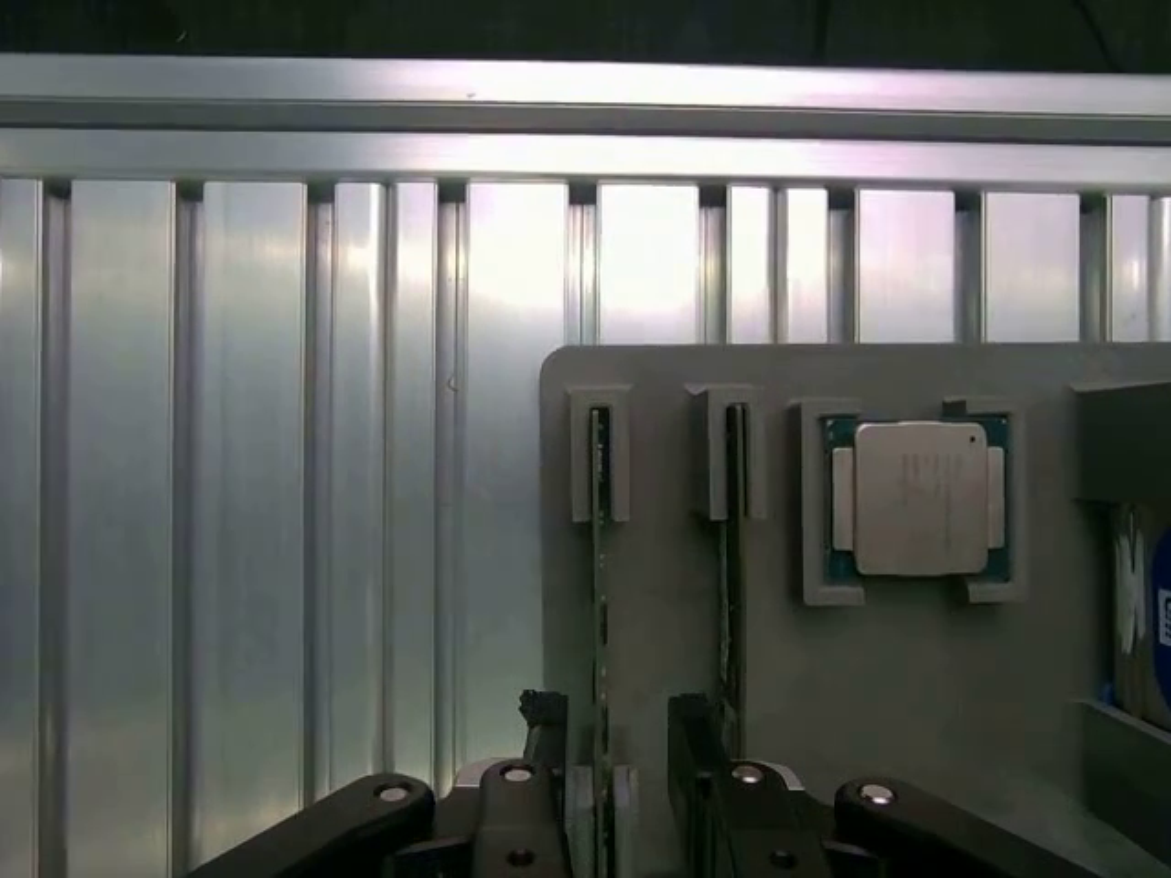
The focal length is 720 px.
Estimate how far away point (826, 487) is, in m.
0.203
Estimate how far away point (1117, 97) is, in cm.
22.3
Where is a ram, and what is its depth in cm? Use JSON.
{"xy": [599, 588], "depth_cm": 19.5}
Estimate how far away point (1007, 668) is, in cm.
21.3
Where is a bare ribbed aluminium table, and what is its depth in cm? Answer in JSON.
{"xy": [255, 476], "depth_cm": 21.7}
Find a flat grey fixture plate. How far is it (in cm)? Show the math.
Pixel: (880, 712)
Endpoints: (547, 609), (1110, 607)
Size in pixels = sqrt((1110 - 547)^2 + (609 - 607)^2) = 563 px
True size: about 16.9 cm
Depth = focal length * true size / size in pixels = 720 * 16.9 / 563 = 21.6 cm
